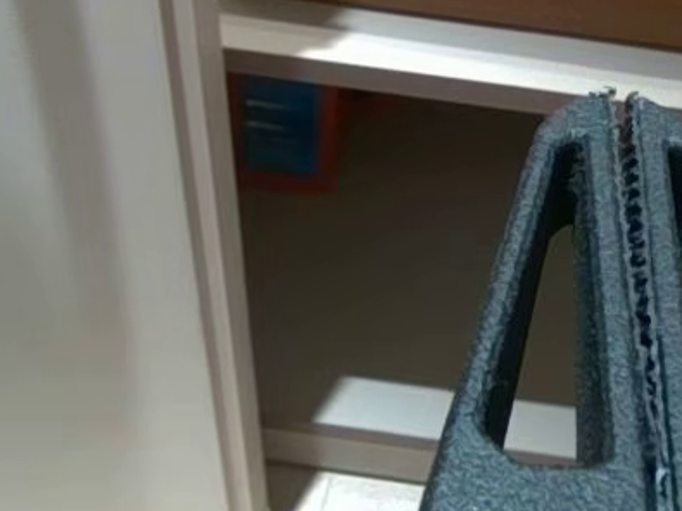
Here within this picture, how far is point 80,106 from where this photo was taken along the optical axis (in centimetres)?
60.0

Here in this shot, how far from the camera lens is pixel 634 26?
0.659 m

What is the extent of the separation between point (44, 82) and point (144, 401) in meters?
0.256

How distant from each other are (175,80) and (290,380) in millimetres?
441

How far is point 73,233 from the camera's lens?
66.8cm

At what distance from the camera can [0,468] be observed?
85.3 cm

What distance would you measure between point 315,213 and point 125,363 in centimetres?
38.8

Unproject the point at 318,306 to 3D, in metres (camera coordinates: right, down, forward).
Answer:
(-0.019, 0.045, 1.026)

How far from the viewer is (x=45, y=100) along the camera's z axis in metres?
0.602

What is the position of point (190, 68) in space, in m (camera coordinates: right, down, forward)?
(-0.075, -0.096, 0.578)

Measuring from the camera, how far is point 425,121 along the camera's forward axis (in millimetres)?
1176

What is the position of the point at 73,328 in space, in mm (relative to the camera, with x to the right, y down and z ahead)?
(-164, 44, 729)

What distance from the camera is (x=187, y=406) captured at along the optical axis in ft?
2.510

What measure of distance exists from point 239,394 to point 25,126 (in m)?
0.237

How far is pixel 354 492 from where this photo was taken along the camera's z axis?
0.943 meters

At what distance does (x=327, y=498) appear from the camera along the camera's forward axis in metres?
0.942
